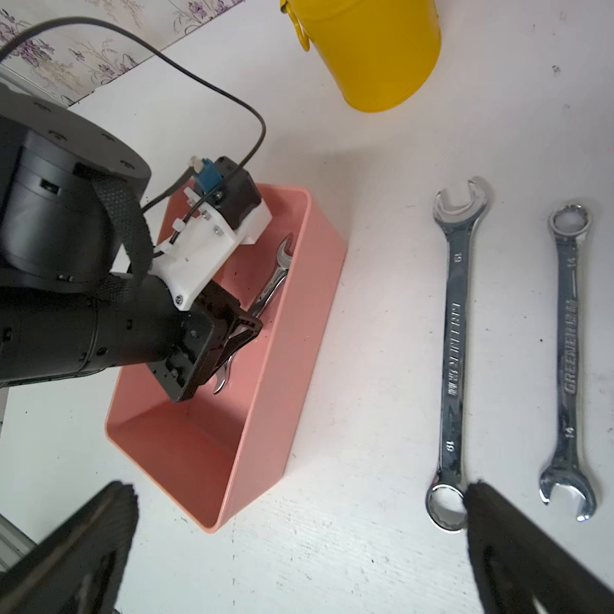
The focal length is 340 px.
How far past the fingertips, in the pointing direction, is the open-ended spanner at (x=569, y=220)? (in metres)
0.165
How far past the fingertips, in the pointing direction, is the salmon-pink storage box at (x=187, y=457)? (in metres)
0.163
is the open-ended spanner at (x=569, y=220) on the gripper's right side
Yep.
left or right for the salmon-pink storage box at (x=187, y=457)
left
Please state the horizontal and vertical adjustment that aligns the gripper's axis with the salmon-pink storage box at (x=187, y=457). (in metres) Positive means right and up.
(-0.095, -0.171)
